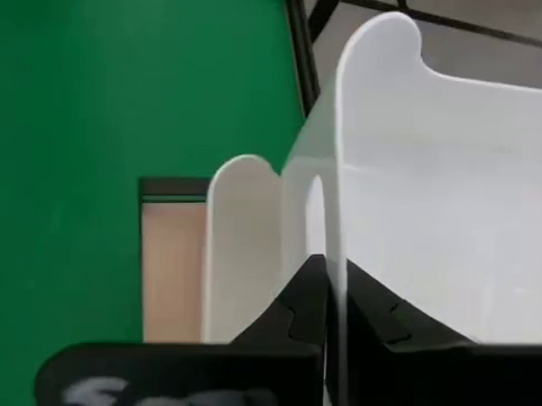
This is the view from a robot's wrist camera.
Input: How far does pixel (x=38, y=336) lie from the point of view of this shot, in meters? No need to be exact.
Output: The estimated depth of pixel (x=38, y=336) from the camera is 0.32 meters.
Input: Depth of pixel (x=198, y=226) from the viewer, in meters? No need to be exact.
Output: From where the picture was taken, pixel (x=198, y=226) is about 0.23 meters away.
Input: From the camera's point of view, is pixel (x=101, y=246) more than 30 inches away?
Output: No
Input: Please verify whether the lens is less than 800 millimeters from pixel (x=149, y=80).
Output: Yes
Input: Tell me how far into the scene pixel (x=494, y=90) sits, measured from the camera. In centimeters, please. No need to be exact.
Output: Looking through the camera, pixel (x=494, y=90) is about 18 centimeters away.
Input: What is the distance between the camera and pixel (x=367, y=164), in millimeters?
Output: The z-distance from the camera to pixel (x=367, y=164) is 191 millimeters.
